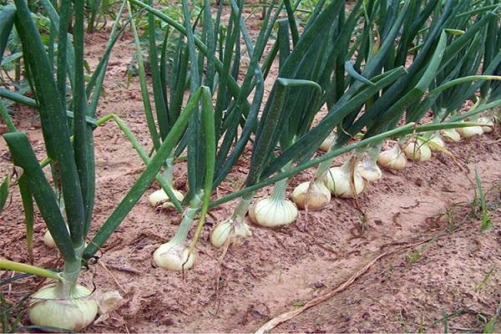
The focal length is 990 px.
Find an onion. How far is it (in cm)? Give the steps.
Pixel: (63, 307)
Opposite edges: (28, 306), (97, 308)
Apparent size = √((97 - 28)² + (308 - 306)²) = 69 px
Physical size ≈ 8.5 cm
Depth = focal length × physical size / apparent size = 990 × 8.5 / 69 = 122.0 cm
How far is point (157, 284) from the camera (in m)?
1.37
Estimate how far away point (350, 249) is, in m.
1.60
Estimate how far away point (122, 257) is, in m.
1.42
